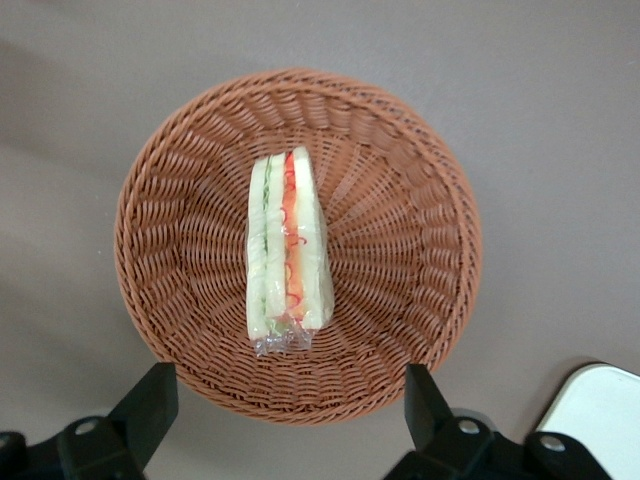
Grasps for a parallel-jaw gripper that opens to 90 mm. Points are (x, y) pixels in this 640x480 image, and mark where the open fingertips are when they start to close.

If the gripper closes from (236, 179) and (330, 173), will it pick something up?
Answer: No

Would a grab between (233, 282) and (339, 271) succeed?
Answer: Yes

